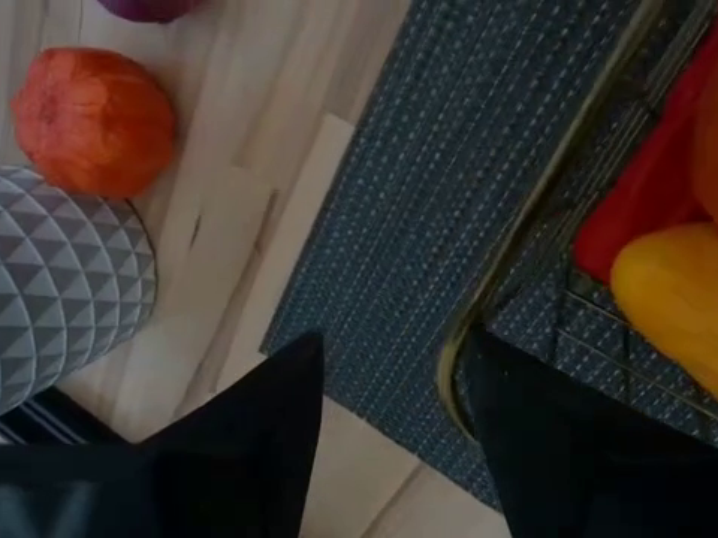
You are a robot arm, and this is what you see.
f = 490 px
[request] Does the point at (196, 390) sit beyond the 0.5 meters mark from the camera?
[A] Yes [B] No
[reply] [B] No
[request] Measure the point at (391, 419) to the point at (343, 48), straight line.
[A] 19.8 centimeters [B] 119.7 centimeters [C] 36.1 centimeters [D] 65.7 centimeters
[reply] [A] 19.8 centimeters
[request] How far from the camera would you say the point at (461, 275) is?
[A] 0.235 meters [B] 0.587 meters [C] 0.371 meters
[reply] [A] 0.235 meters
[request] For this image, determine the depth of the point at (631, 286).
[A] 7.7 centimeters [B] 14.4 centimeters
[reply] [B] 14.4 centimeters
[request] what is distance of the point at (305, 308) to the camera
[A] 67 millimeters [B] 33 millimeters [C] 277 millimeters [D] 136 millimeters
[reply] [C] 277 millimeters
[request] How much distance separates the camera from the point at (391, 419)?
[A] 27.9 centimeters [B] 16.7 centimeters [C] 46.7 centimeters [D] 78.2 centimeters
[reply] [A] 27.9 centimeters
